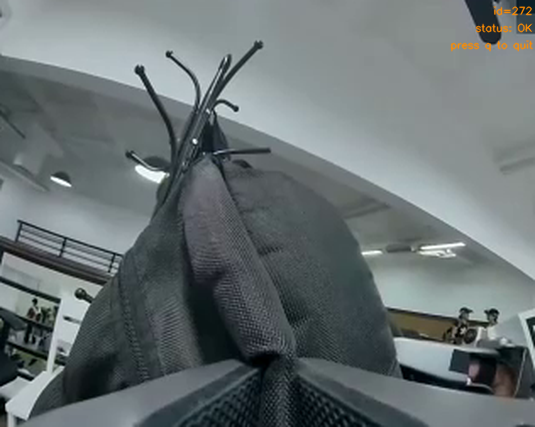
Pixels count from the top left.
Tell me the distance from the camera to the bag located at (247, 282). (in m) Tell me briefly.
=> 0.11 metres, roughly.
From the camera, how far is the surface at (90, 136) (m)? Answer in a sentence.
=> It's 3.93 metres away.
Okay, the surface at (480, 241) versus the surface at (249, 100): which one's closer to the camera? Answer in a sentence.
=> The closer one is the surface at (249, 100).
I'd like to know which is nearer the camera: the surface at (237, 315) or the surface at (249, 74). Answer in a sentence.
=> It's the surface at (237, 315).
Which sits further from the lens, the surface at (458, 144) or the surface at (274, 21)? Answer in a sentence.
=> The surface at (458, 144) is the farther one.
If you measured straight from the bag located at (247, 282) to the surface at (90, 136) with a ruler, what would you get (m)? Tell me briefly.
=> 5.11 metres
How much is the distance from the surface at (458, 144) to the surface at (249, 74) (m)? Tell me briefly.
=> Estimated: 2.34 metres.
